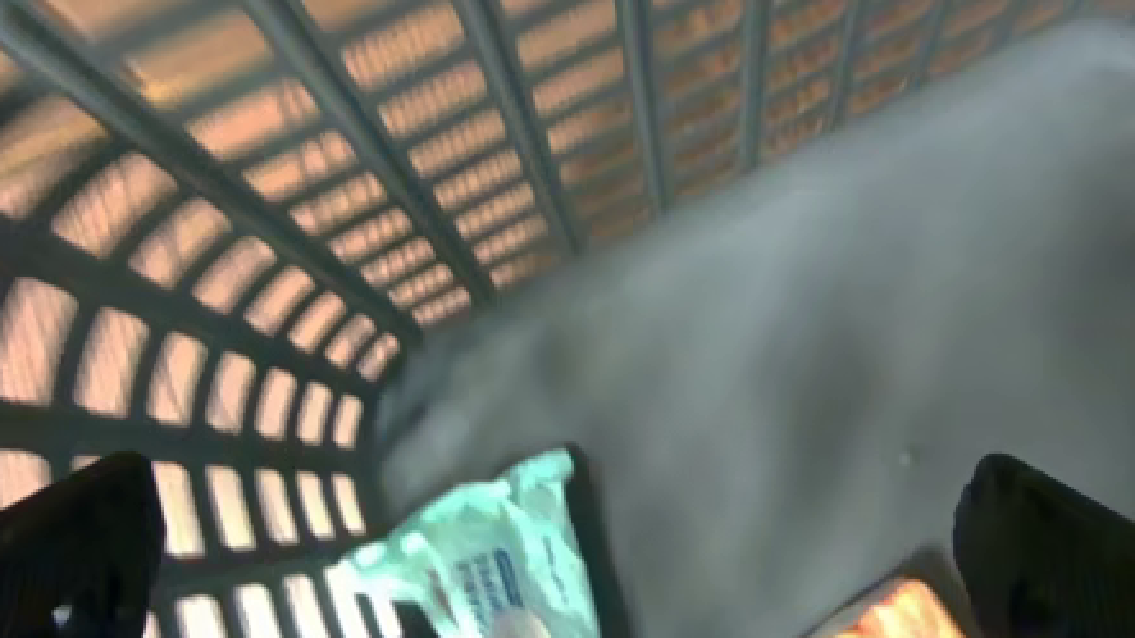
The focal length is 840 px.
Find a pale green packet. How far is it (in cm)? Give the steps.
Position in the image: (480, 559)
Edge pixels: (371, 589), (579, 557)
Size in pixels = sqrt((579 - 371)**2 + (589 - 557)**2) = 210 px
Physical size ~ 6.6 cm
Distance = focal length * physical size / size in pixels = 840 * 6.6 / 210 = 26.4 cm
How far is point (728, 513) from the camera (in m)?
0.288
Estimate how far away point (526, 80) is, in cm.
21.0
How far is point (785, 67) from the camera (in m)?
0.262
